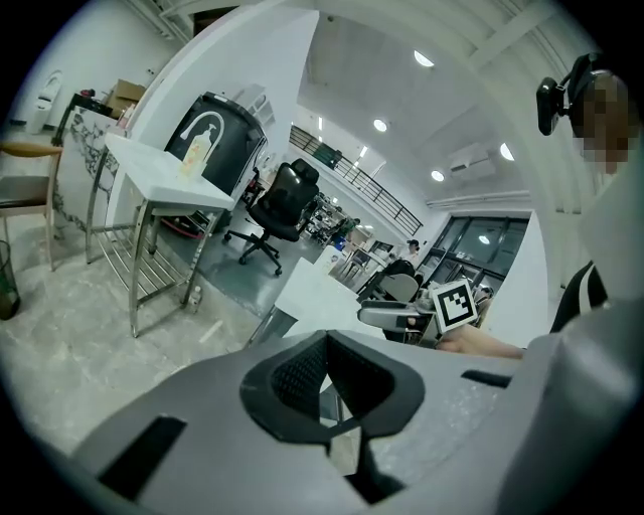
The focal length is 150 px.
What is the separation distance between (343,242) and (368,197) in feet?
19.80

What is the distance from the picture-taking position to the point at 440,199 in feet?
18.30

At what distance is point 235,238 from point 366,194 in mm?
5856

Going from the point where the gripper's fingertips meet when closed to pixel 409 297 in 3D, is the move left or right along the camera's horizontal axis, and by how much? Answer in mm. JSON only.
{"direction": "right", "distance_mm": 891}

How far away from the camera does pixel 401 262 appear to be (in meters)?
1.55

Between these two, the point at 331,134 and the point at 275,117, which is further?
the point at 331,134

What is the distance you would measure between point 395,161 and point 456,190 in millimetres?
2775

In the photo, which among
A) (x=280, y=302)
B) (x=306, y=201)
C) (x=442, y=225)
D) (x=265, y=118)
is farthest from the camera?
(x=442, y=225)

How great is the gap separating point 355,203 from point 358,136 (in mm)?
2914

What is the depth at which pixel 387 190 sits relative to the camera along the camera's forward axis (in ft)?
19.66

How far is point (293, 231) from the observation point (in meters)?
1.45

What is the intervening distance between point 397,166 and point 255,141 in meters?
6.66

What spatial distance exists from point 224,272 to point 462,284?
4.020ft

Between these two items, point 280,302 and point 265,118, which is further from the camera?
point 265,118

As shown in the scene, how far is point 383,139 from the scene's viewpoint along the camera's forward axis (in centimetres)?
500.6

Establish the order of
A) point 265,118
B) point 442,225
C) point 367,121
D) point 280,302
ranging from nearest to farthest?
1. point 280,302
2. point 265,118
3. point 367,121
4. point 442,225

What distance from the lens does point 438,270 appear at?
4.65 meters

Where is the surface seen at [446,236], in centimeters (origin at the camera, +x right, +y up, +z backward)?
(486.0, 71.9, -507.2)

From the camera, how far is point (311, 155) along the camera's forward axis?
570.2 cm

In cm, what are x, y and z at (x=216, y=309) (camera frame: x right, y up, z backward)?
(-69.8, -35.7, -84.6)

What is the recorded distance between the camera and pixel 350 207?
6.09 metres

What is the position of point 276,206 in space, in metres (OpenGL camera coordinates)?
(-0.520, 0.530, -1.585)

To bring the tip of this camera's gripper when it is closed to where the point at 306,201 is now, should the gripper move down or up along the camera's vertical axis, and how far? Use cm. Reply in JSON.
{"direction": "up", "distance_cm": 66.9}

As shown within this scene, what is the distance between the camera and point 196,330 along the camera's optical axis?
0.74 meters

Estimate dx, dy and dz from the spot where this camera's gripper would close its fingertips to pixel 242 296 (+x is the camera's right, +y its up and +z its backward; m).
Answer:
(-0.542, -0.217, -0.798)

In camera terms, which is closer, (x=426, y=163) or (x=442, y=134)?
(x=442, y=134)

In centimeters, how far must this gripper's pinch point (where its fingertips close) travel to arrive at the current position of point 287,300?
26.1
